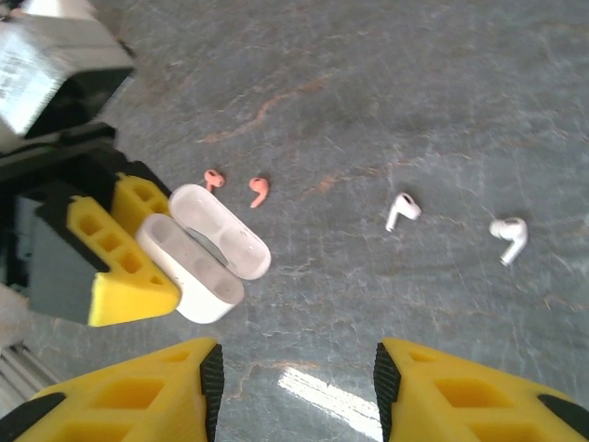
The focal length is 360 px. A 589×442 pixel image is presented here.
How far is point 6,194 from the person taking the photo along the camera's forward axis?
0.504ft

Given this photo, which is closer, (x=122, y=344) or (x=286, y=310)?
(x=286, y=310)

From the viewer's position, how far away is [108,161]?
187mm

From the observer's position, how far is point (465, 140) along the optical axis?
276 mm

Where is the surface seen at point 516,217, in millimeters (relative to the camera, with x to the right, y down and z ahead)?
(158, -3, 255)

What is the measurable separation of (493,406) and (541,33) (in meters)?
0.29

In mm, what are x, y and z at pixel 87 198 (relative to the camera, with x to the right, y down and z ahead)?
(-93, -10, 163)

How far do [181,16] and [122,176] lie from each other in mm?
378

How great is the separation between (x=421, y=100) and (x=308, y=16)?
156mm

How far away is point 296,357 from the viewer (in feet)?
1.13

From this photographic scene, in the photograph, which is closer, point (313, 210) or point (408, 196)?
point (408, 196)

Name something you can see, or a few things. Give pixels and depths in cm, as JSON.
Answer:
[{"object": "white case", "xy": [203, 268], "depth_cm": 17.4}, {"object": "grey tabletop", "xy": [443, 81], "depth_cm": 28.8}]

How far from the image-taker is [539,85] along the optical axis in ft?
0.83

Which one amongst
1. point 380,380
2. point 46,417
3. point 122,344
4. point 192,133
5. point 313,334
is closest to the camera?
point 46,417

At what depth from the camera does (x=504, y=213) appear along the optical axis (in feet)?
0.85

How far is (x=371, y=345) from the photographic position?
0.31 metres

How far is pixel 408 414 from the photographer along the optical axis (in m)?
0.07

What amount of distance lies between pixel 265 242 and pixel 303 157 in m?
0.09
